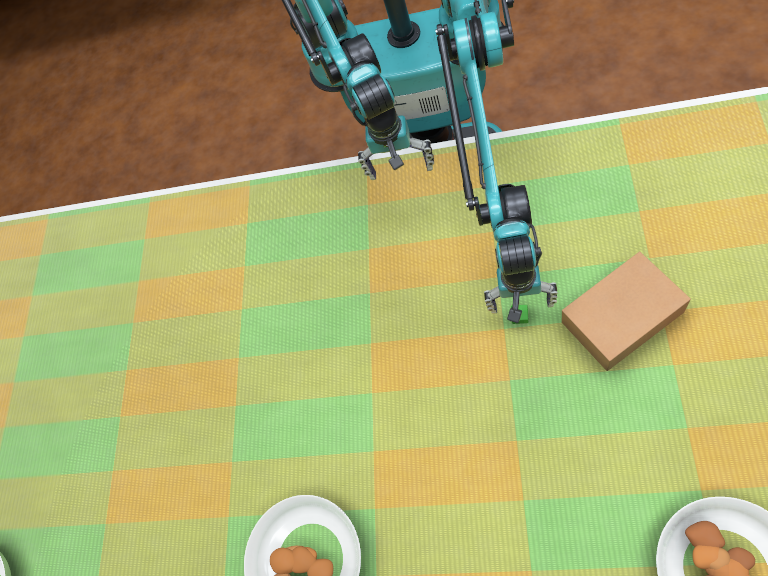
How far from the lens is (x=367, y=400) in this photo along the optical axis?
5.017ft

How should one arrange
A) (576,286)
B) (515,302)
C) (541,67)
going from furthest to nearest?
(541,67), (576,286), (515,302)

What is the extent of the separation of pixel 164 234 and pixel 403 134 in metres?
0.90

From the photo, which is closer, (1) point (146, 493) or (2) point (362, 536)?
(2) point (362, 536)

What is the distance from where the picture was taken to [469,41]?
47.68 inches

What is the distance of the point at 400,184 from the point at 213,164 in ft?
4.97

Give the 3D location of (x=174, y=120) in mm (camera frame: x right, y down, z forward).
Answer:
(-1017, -813, 3154)

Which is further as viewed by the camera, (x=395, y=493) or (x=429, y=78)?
(x=429, y=78)

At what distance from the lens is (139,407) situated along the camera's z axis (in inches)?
65.56

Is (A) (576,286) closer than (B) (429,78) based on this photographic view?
Yes

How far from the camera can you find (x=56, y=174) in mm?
3198

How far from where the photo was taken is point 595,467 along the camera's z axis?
1355 mm

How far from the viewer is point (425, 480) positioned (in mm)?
1426

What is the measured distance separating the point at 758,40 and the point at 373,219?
190.7 centimetres

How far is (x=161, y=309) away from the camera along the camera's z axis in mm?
1769

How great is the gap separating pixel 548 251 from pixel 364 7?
2091 mm

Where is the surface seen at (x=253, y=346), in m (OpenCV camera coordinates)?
(-0.333, 0.149, 1.657)

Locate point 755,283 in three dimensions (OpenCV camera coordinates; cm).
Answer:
(81.6, -1.0, 142.6)

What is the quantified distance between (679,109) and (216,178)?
2.00 m

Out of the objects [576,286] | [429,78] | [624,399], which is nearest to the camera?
[624,399]

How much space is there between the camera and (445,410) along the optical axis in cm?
147.6

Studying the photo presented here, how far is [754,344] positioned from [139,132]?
9.247ft

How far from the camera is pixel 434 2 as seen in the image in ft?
10.03
